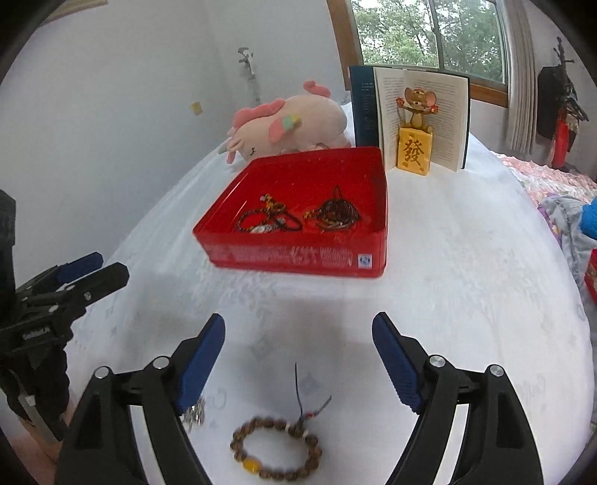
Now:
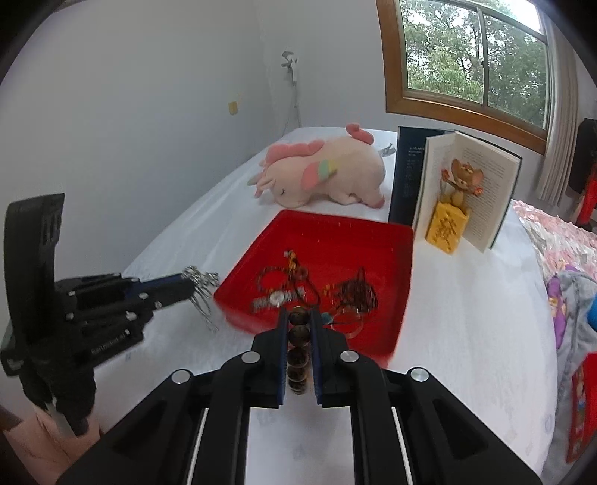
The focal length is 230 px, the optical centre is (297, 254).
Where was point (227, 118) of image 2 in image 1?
[192, 118]
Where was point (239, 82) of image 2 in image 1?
[200, 83]
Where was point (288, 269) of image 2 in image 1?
[266, 209]
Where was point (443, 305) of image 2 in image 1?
[427, 210]
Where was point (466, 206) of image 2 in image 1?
[427, 126]
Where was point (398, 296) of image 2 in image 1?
[379, 207]
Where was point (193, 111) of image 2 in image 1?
[159, 115]
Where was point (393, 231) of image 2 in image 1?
[361, 153]
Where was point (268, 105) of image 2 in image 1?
[230, 102]
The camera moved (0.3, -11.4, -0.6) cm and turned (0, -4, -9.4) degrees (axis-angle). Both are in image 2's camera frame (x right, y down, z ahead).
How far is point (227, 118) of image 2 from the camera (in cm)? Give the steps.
Match in image 1: (192, 118)
Lens distortion: too large to triangulate
Estimated depth ≈ 134.5 cm
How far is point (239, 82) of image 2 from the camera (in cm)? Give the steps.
Match in image 1: (200, 83)
Lens distortion: too large to triangulate
Estimated depth ≈ 129.3 cm
